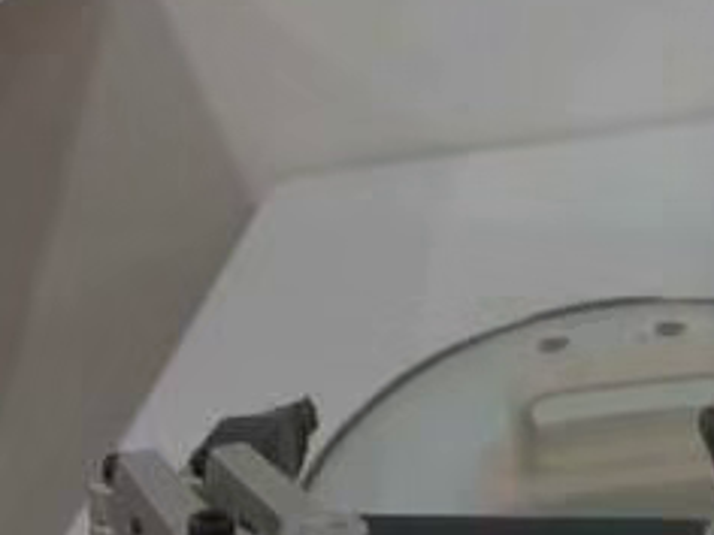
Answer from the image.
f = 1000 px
is the surface at <158, 237> further away than 0.3 m from cam
Return a boolean.
true
Estimate the distance from the camera to the surface at <431, 288>. Give it in m. Tell me briefly.
Depth: 0.548 m.
Determine whether the surface at <340, 164> is positioned at a distance of less than 2 m from the camera. Return a boolean.
true
At what distance from the camera does the surface at <122, 216> appear? Give it in m. Tell me briefly.
Estimated at 0.794 m.
